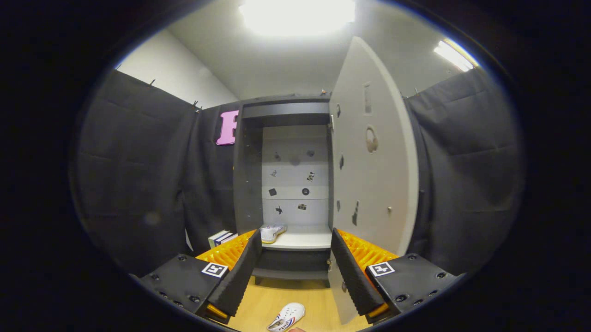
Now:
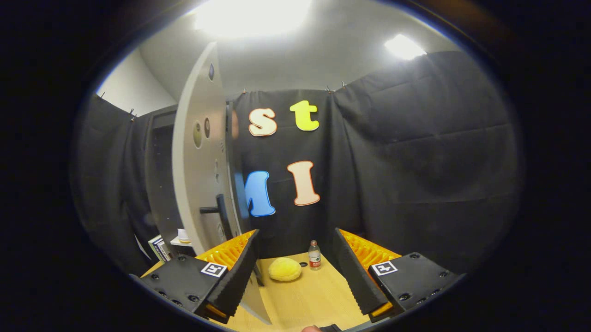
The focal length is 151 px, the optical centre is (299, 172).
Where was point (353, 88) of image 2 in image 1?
[428, 96]
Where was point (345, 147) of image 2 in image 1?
[424, 154]
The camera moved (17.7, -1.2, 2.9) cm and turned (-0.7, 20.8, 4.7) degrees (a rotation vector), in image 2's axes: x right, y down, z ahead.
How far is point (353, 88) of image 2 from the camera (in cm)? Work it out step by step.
In image 1: (428, 96)
Lens distortion: too large to triangulate
Depth ≈ 78.9 cm
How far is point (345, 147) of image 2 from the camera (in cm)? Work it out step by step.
In image 1: (424, 154)
Lens distortion: too large to triangulate
Depth ≈ 89.3 cm
